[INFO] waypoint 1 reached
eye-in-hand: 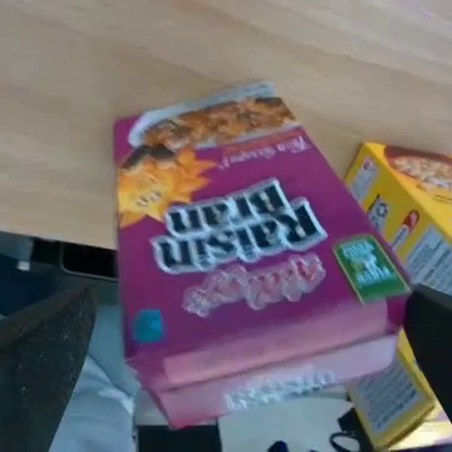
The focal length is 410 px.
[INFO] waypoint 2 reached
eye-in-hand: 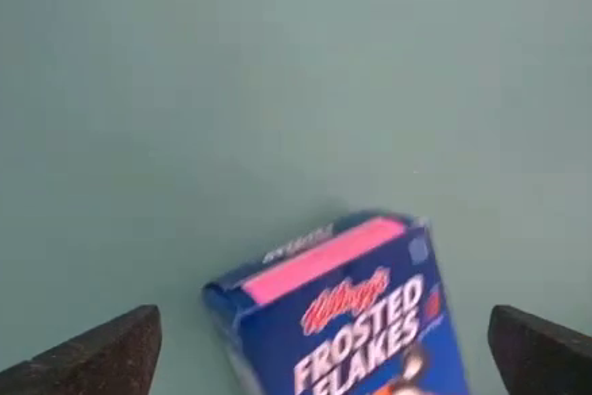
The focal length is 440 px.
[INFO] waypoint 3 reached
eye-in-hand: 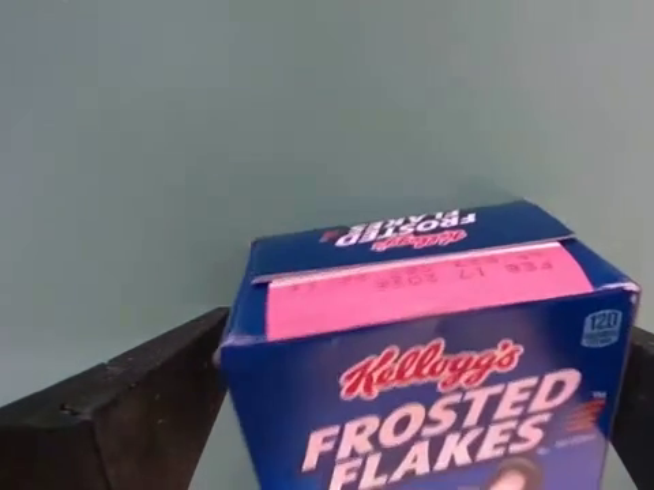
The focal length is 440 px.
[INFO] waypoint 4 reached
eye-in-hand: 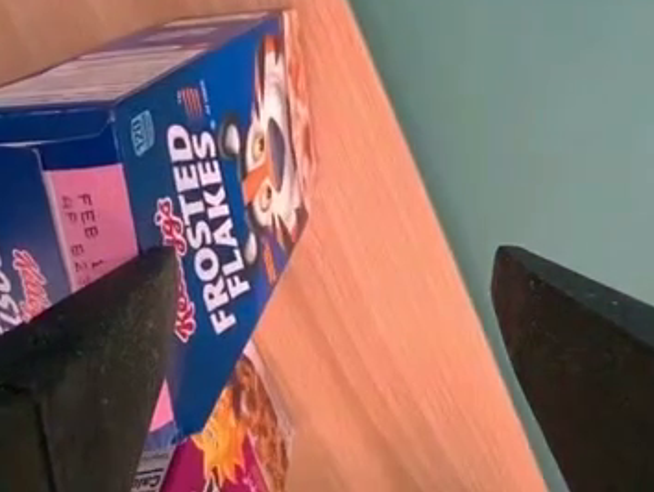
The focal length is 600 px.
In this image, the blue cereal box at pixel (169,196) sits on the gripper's left.
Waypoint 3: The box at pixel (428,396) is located three centimetres from the end effector's fingertips.
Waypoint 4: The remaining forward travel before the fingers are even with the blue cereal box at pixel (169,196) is one centimetre.
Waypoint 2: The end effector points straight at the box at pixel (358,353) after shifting one centimetre to the right and two centimetres down.
